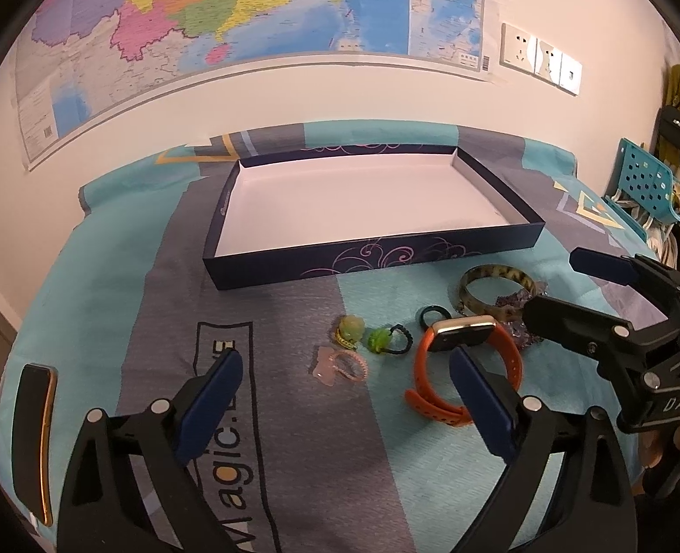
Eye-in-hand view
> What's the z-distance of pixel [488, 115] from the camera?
367 millimetres.
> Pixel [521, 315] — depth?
144 millimetres.
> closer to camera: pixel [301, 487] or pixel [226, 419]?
Pixel [301, 487].
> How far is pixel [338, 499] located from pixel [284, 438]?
43 millimetres.
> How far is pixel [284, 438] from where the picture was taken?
119 millimetres.
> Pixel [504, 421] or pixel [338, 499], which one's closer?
Pixel [504, 421].
